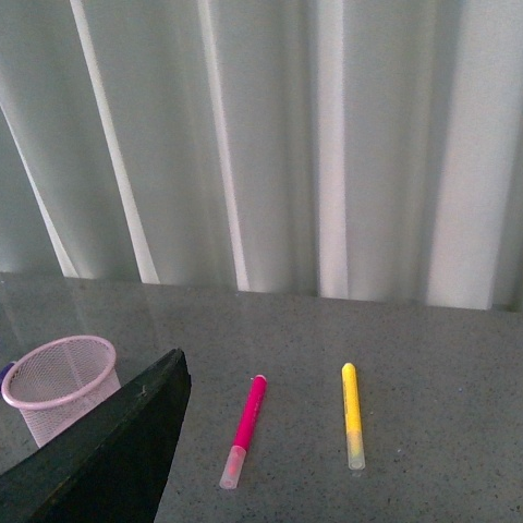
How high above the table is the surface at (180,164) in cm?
Approx. 19.0 cm

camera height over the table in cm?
Approx. 35.9 cm

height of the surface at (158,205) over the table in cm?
Approx. 13.5 cm

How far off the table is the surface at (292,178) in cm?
Approx. 17.3 cm

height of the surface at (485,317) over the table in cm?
Approx. 0.0 cm

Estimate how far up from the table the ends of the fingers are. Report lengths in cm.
Approx. 29.1 cm

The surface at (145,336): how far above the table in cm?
Approx. 0.0 cm

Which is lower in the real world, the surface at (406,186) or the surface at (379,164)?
The surface at (406,186)

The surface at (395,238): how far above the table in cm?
Approx. 9.1 cm

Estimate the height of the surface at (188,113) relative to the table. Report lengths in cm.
Approx. 26.1 cm

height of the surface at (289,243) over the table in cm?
Approx. 7.1 cm

